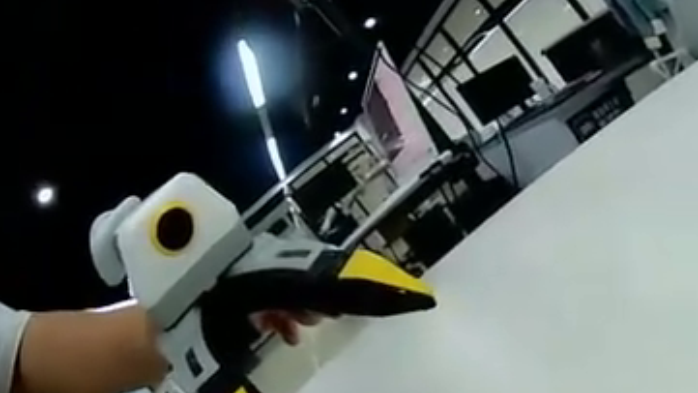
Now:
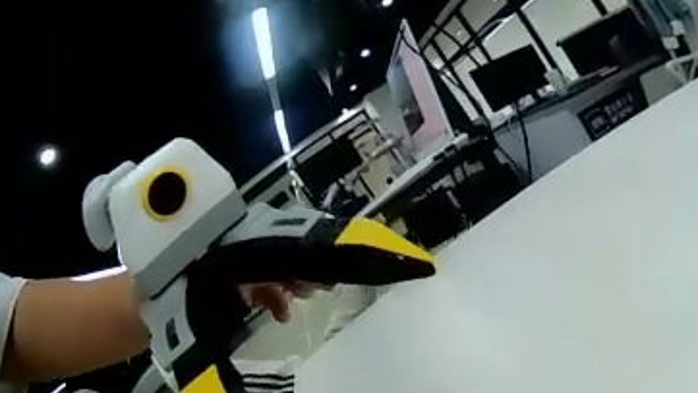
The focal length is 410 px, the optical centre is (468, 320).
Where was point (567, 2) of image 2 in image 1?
[548, 11]
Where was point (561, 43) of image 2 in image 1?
[546, 52]
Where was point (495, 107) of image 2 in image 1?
[485, 120]
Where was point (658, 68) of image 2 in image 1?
[642, 69]
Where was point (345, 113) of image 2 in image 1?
[337, 136]
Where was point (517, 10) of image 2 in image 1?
[499, 22]
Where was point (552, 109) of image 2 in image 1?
[539, 118]
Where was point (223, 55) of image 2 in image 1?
[213, 85]
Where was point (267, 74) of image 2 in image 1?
[257, 102]
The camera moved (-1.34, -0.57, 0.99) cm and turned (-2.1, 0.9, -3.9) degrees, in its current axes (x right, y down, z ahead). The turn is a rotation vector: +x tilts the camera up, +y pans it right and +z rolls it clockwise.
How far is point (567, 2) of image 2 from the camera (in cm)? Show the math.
Match in image 1: (548, 11)
Lens distortion: too large to triangulate
Estimated depth ≈ 288.4 cm
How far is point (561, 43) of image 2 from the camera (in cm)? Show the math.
Match in image 1: (546, 52)
Lens distortion: too large to triangulate
Estimated depth ≈ 289.2 cm
